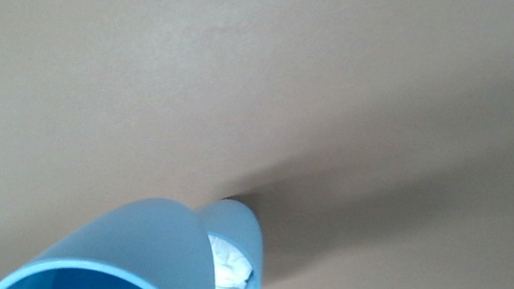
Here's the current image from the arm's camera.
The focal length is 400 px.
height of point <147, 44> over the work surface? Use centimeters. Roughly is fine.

0 centimetres

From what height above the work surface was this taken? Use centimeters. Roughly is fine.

34 centimetres

